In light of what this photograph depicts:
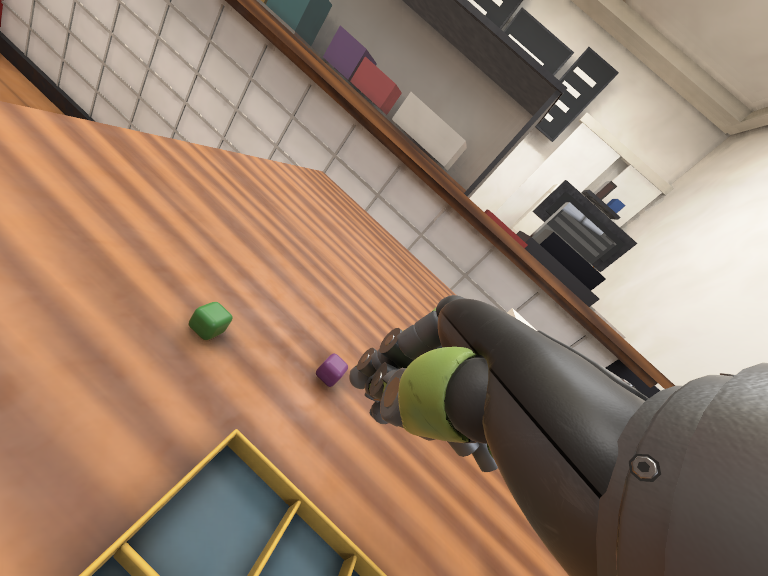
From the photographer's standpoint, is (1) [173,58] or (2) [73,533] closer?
(2) [73,533]

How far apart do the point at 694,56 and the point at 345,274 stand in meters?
3.84

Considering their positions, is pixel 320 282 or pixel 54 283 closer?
pixel 54 283

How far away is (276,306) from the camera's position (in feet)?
1.19

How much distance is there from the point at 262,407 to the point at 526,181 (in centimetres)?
360.6

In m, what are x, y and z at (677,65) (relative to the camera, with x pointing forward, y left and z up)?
(2.555, -2.553, 1.935)

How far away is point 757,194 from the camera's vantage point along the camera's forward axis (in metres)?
1.92

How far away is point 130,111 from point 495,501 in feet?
6.81

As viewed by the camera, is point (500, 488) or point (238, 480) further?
point (500, 488)

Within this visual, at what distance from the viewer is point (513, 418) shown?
66 millimetres

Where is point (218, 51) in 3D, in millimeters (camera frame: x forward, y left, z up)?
(1228, 692, 989)

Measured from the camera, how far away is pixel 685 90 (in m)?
2.68

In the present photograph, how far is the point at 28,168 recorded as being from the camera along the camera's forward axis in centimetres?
27.8

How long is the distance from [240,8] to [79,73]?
1.05m

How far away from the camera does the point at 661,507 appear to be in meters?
0.04

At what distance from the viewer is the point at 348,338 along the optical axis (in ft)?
1.35

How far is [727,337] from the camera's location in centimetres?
139.4

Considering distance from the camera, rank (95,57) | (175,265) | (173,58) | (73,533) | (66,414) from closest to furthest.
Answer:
(73,533), (66,414), (175,265), (173,58), (95,57)

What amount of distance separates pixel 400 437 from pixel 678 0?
146.50 inches

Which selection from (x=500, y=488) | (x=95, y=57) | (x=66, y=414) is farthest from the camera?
(x=95, y=57)

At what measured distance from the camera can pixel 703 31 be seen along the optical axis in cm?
226.4

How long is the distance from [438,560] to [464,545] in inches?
1.75

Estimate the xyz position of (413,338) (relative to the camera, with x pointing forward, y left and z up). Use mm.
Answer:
(147, -15, -25)
